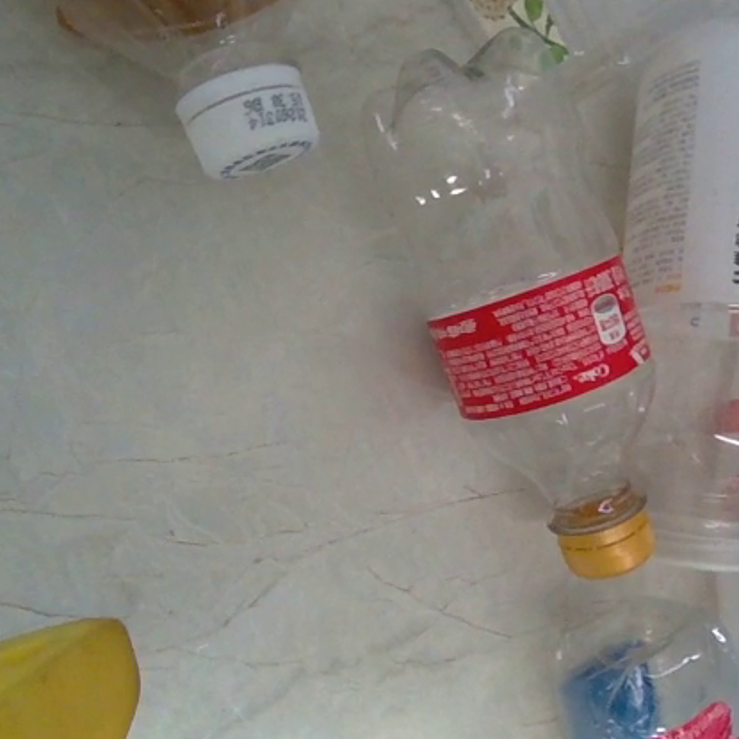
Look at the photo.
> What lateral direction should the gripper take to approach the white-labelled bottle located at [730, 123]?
right
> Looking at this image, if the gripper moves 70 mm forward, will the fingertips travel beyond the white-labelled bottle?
no
